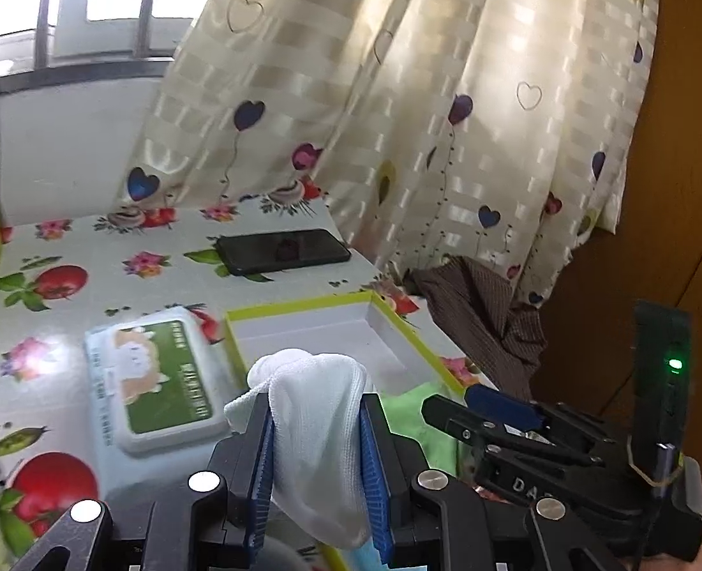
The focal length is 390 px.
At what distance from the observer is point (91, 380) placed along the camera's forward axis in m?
0.189

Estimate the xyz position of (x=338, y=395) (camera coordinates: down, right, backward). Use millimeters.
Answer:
(32, -3, -111)

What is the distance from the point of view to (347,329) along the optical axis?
0.384 metres

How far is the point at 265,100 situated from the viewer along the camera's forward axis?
444 mm

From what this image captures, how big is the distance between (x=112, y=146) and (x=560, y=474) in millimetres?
566

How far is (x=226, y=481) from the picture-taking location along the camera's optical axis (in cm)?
7.1

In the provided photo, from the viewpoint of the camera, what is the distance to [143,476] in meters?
0.157

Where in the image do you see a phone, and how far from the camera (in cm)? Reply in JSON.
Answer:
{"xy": [284, 252], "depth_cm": 47.4}

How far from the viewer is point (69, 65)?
34.2 centimetres

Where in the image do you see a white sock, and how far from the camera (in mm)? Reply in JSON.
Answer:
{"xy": [316, 466], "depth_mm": 100}

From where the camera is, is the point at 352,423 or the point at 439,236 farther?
the point at 439,236

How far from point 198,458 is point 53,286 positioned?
0.980 ft

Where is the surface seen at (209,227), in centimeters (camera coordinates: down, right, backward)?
(-8.1, -19.1, -50.8)

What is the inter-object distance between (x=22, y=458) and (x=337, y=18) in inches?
21.51

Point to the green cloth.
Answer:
(413,417)

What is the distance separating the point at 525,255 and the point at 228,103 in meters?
0.695

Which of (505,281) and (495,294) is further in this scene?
(505,281)

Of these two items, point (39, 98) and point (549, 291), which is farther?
point (549, 291)

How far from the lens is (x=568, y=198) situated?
0.751m

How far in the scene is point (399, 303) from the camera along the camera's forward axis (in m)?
0.443
